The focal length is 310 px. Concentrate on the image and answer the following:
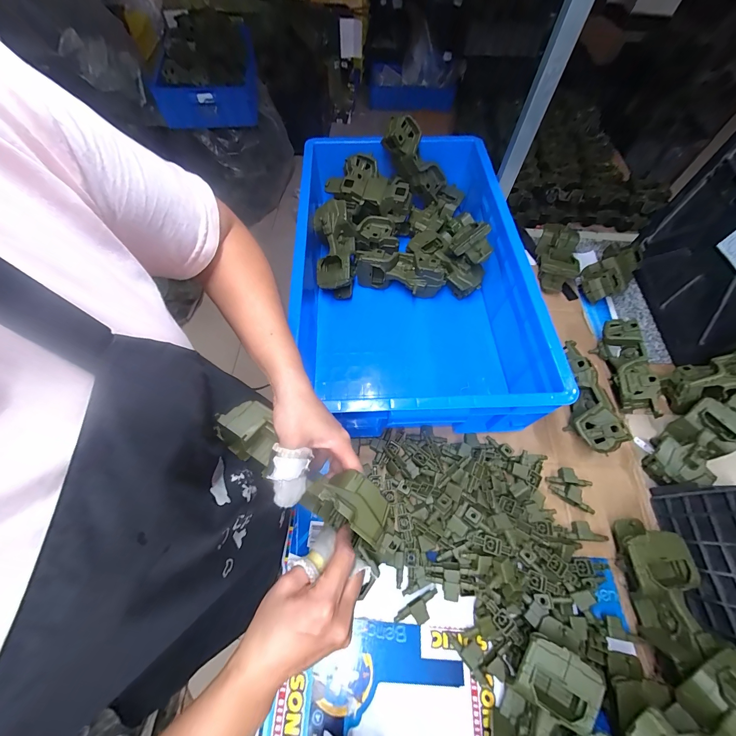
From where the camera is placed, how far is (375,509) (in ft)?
0.865

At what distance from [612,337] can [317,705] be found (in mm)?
725

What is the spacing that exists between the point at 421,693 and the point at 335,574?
368 mm

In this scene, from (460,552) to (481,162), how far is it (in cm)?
75.2

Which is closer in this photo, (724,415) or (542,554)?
(542,554)

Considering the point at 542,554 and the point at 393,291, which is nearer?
the point at 542,554

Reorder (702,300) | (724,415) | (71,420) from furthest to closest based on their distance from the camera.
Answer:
(702,300) → (724,415) → (71,420)

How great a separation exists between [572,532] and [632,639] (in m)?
0.130

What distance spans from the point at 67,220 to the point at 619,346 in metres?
0.743

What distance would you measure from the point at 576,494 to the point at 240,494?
48.6cm

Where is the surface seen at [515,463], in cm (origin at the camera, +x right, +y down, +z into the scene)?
(23.4, 15.1, 49.3)

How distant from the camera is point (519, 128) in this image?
0.529 m

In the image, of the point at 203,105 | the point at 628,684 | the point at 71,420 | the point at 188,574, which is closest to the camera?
the point at 71,420

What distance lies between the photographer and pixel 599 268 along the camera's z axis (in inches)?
25.53

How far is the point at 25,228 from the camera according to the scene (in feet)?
0.511

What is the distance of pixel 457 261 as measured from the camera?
63.6cm

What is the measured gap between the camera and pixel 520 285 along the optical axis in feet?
1.688

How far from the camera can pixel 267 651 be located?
8.60 inches

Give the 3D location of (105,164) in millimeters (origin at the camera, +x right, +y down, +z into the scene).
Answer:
(-169, -131, 201)

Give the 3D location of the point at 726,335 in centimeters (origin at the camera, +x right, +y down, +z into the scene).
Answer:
(60.5, -5.6, 52.6)

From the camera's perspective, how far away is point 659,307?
0.653m

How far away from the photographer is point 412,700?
423 mm

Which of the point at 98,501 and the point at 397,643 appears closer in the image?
the point at 98,501
